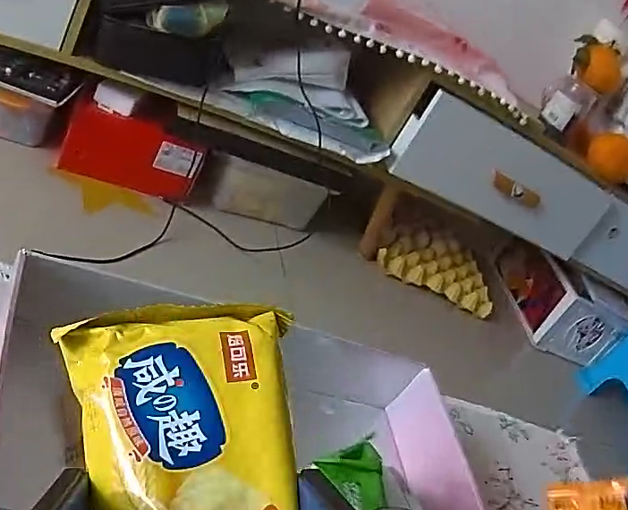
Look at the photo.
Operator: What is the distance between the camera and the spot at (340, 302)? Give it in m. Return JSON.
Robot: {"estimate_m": 1.11}
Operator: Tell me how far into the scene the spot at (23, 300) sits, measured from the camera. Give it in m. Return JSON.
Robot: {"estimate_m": 0.29}
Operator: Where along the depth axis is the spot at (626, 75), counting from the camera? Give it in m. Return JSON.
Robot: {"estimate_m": 1.26}
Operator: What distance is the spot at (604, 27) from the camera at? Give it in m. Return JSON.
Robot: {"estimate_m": 1.24}
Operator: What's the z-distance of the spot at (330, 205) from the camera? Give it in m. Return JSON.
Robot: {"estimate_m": 1.31}
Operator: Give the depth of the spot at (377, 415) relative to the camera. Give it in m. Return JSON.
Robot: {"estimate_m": 0.40}
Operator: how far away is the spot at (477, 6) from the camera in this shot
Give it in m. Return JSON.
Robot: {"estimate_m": 1.24}
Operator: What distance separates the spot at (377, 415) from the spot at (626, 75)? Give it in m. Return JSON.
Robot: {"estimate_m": 1.16}
